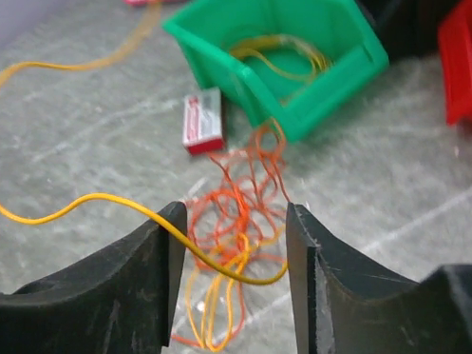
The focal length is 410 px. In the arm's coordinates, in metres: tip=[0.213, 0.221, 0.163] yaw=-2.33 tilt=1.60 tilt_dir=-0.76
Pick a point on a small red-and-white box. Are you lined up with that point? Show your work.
Small red-and-white box: at (203, 125)
Going straight down, the gripper lands at: (301, 348)
Gap right in the image ≈ -0.075 m
Gap up in the image ≈ 0.201 m
Image right, in the arm's axes = (cos(yaw), sin(yaw)) = (cos(-2.33), sin(-2.33)) = (-0.688, -0.725)
Image up, in the arm's axes = (-sin(yaw), cos(yaw)) = (0.725, -0.688)
Move = gap right × image right + gap up × image up = -0.075 × (-0.688, -0.725) + 0.201 × (0.725, -0.688) = (0.197, -0.084) m
New position = tip + move = (0.213, 0.221) + (0.197, -0.084) = (0.410, 0.137) m
Distance to move = √(0.197² + (-0.084)²) = 0.214 m
Lined up (within 0.02 m)? 0.214 ≥ 0.02, so no
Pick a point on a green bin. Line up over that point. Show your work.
Green bin: at (265, 4)
Going straight down, the gripper lands at: (301, 348)
Gap right in the image ≈ -0.005 m
Gap up in the image ≈ 0.333 m
Image right, in the arm's axes = (cos(yaw), sin(yaw)) = (cos(-2.33), sin(-2.33)) = (-0.688, -0.725)
Image up, in the arm's axes = (-sin(yaw), cos(yaw)) = (0.725, -0.688)
Move = gap right × image right + gap up × image up = -0.005 × (-0.688, -0.725) + 0.333 × (0.725, -0.688) = (0.245, -0.225) m
New position = tip + move = (0.213, 0.221) + (0.245, -0.225) = (0.458, -0.004) m
Distance to move = √(0.245² + (-0.225)²) = 0.333 m
Lined up already (within 0.02 m)? 0.333 ≥ 0.02, so no
